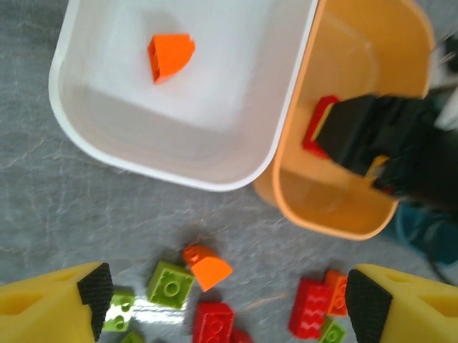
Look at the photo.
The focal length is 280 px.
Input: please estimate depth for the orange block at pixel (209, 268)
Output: 25.0 centimetres.
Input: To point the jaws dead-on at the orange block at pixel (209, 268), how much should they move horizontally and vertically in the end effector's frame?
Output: 1.7 centimetres to the left, then 11.4 centimetres down.
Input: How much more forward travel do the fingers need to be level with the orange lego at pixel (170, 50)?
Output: 16.7 centimetres.
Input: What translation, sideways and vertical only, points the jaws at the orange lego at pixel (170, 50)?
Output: 4.6 centimetres to the left, then 6.3 centimetres up.
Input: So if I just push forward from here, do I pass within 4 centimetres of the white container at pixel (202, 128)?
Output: Yes.
